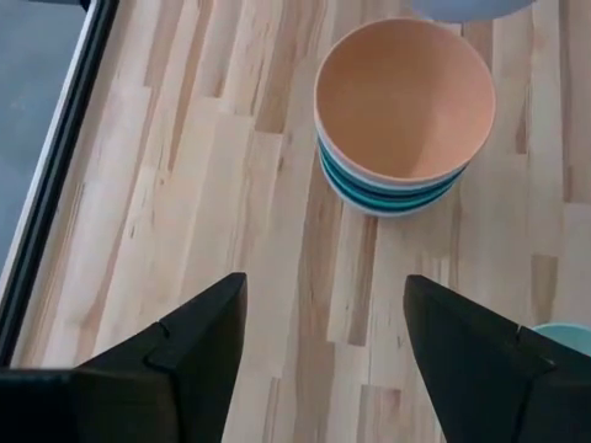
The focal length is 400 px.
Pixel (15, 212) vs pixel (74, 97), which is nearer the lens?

Pixel (74, 97), it seems.

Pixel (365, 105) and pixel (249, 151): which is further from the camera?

Pixel (249, 151), I'd say.

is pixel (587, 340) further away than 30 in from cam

no

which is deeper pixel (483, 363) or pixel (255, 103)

I'd go with pixel (255, 103).

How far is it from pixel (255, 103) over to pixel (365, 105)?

~8.5 in

